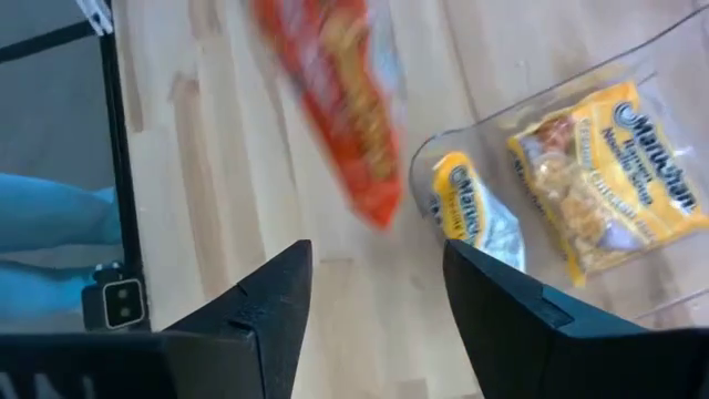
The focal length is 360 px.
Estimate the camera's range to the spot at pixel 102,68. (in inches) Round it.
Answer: Approximately 17 inches.
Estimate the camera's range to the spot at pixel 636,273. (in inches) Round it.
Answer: Approximately 12 inches.
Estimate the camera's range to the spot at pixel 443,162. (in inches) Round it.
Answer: Approximately 9 inches.
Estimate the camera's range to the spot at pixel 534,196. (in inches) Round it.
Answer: Approximately 12 inches.
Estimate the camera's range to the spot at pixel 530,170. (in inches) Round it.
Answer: Approximately 12 inches.
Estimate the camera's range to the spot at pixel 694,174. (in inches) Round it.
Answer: Approximately 12 inches.
